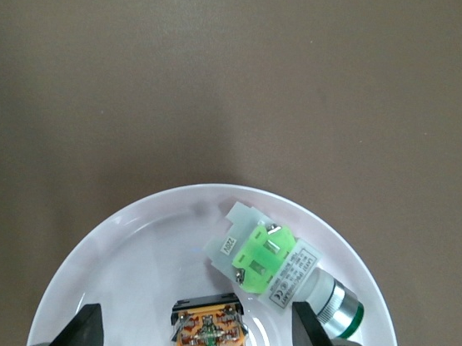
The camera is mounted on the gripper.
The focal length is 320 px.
How far from the tips of my gripper is the orange switch at pixel (209,333)?
Answer: 1.6 cm
